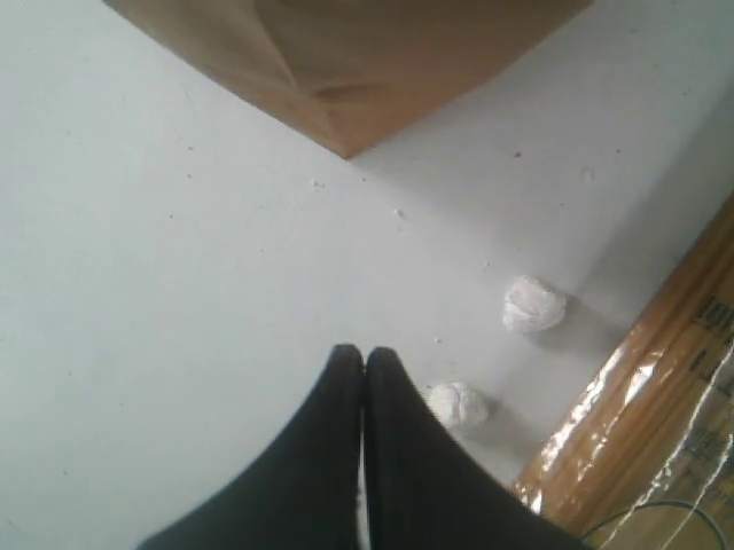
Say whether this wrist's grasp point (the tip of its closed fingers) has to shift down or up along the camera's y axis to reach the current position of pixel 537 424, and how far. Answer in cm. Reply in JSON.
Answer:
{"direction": "down", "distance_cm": 2.9}

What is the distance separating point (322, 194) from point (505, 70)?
7.8 cm

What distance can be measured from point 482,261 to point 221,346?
102 mm

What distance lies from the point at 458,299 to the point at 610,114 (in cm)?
8.3

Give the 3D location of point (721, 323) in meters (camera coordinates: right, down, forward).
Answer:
(0.107, 0.022, 0.171)

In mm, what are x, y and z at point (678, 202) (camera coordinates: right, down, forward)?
(108, -17, 196)

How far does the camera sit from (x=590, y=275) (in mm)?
200

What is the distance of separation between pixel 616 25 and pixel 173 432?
0.714 ft

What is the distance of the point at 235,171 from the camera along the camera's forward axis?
0.687ft

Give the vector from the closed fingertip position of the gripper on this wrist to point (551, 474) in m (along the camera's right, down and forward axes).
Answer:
(0.059, 0.040, 0.066)

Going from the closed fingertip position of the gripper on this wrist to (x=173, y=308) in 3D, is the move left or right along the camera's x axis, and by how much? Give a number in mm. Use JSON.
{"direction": "left", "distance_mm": 74}

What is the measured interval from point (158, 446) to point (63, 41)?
0.16m

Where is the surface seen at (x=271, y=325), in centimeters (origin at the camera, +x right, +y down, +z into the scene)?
(-3.5, 2.8, 21.1)

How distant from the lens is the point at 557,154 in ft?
0.65

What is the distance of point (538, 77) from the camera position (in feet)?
0.65

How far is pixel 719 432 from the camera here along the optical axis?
17.1 centimetres

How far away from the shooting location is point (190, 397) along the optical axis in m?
0.22

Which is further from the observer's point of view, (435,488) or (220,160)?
(220,160)

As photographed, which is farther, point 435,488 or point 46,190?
point 46,190

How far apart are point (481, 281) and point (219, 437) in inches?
4.51

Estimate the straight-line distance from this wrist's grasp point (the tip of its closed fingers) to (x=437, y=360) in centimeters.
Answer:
9.0

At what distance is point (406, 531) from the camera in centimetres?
6.2

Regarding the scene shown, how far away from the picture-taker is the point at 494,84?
7.88 inches

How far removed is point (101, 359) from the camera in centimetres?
21.8
